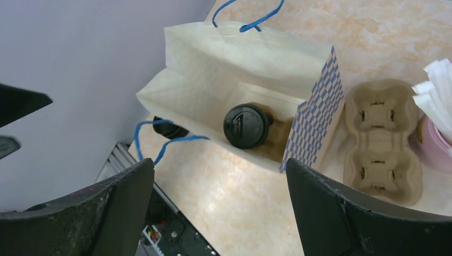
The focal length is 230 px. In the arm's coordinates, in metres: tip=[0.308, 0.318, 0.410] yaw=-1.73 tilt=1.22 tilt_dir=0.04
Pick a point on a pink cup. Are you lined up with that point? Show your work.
Pink cup: at (435, 148)
Where the gripper would land, going straight down: (311, 188)
Error right in the image ≈ 0.183 m
Error up in the image ≈ 0.042 m
Image right, in the arm's axes = (cos(yaw), sin(yaw)) = (cos(-1.73), sin(-1.73)) = (-0.159, -0.987)
Image up, in the arm's axes = (-sin(yaw), cos(yaw)) = (0.987, -0.159)
Move = error right × image right + error up × image up = 0.183 × (-0.159, -0.987) + 0.042 × (0.987, -0.159) = (0.012, -0.187) m
Target = tip + move = (0.308, 0.318) + (0.012, -0.187) = (0.320, 0.131) m
Length of the move = √(0.012² + (-0.187)²) = 0.187 m
Lined up (within 0.02 m)? 0.187 ≥ 0.02, so no
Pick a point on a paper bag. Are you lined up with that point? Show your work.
Paper bag: at (233, 68)
Where the gripper would land, going straight down: (311, 188)
Error right in the image ≈ -0.108 m
Error up in the image ≈ 0.238 m
Image right, in the arm's axes = (cos(yaw), sin(yaw)) = (cos(-1.73), sin(-1.73)) = (-0.159, -0.987)
Image up, in the arm's axes = (-sin(yaw), cos(yaw)) = (0.987, -0.159)
Move = error right × image right + error up × image up = -0.108 × (-0.159, -0.987) + 0.238 × (0.987, -0.159) = (0.252, 0.069) m
Target = tip + move = (0.308, 0.318) + (0.252, 0.069) = (0.560, 0.387) m
Length of the move = √(0.252² + 0.069²) = 0.261 m
Lined up (within 0.02 m)? 0.261 ≥ 0.02, so no
